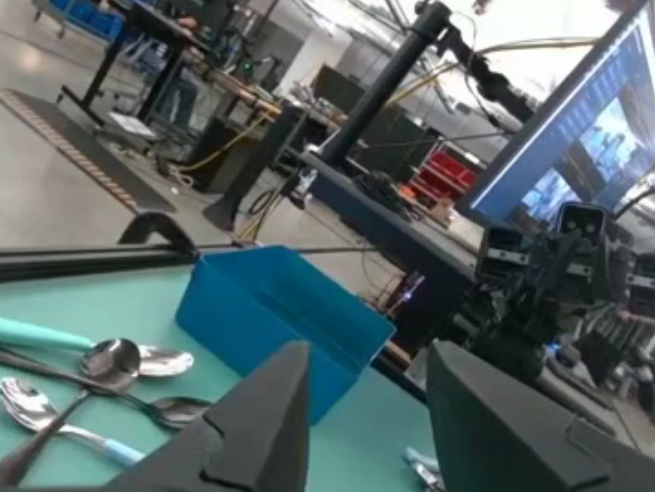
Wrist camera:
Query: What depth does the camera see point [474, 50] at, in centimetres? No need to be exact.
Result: 120 centimetres
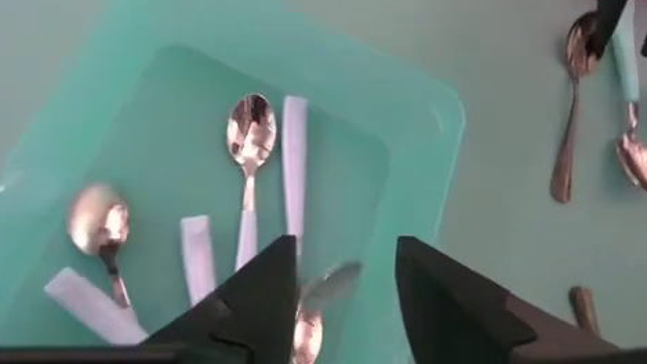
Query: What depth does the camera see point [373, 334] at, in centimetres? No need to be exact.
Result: 27 centimetres
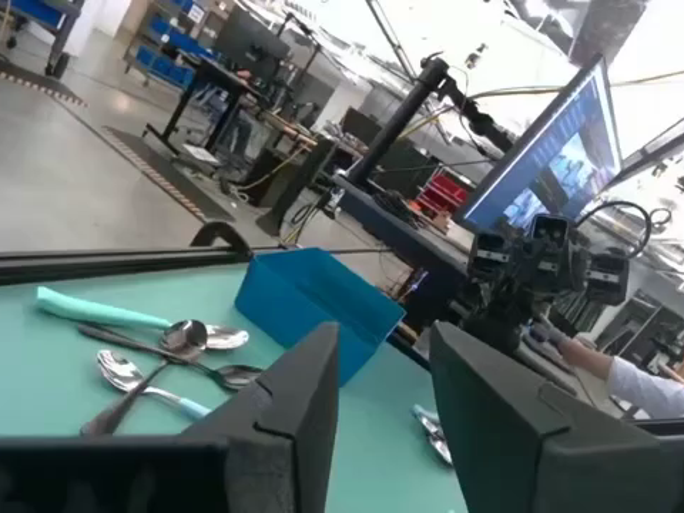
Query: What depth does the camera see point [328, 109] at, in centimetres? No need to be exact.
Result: 462 centimetres
